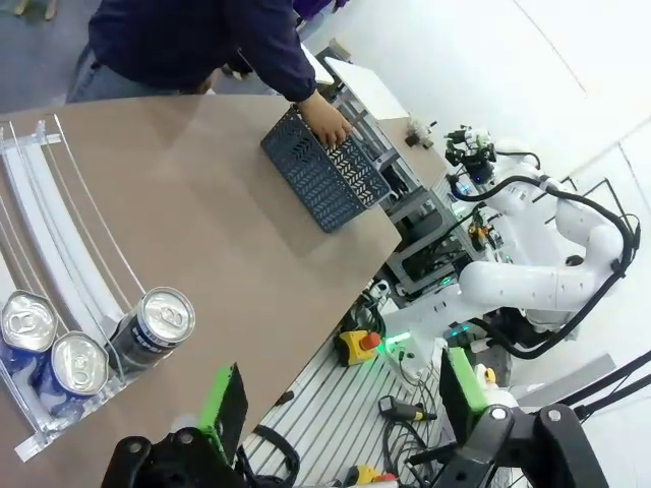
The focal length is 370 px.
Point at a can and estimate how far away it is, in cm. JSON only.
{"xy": [75, 371], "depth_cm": 22.5}
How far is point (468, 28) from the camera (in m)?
3.33
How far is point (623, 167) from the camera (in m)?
3.12
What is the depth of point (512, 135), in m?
3.63
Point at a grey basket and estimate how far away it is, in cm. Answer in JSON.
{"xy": [336, 182], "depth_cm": 80.3}
